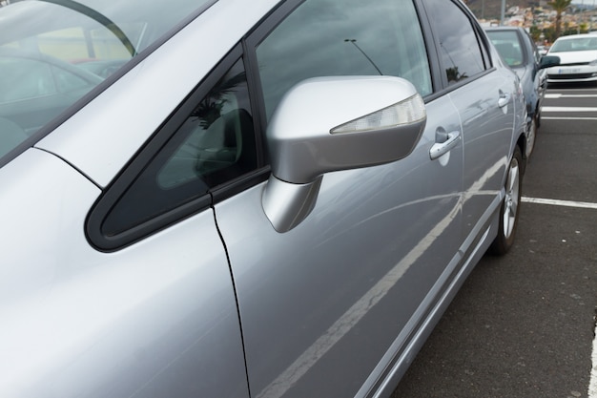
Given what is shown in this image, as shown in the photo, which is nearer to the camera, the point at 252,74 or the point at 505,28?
the point at 252,74

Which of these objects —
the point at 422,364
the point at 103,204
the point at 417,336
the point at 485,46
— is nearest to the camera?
the point at 103,204

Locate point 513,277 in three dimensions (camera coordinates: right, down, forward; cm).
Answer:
(132, 48, 307)

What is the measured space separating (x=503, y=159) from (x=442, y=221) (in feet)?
3.61

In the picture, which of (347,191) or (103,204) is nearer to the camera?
(103,204)

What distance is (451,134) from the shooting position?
192 centimetres

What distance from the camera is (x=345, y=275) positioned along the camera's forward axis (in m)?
1.25

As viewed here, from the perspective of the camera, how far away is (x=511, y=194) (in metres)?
3.24

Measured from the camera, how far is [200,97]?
3.25 feet

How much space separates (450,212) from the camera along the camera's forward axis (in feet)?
6.34

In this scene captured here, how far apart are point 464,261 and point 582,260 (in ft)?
4.65

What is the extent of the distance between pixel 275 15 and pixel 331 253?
586 mm

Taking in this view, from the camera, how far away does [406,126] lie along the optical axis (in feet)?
3.21

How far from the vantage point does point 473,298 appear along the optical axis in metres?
2.87

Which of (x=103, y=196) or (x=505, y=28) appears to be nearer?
(x=103, y=196)

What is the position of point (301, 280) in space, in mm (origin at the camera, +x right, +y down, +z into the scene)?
(7, 176, 1092)

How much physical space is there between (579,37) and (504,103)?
1344 centimetres

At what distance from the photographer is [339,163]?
3.17 ft

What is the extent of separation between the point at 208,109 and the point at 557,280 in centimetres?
271

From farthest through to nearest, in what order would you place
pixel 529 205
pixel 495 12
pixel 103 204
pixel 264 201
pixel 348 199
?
pixel 495 12
pixel 529 205
pixel 348 199
pixel 264 201
pixel 103 204

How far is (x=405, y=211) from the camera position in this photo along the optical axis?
1544 millimetres

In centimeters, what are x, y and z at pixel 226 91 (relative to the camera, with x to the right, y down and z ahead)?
(-15, -23, 105)

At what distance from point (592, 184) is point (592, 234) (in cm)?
147
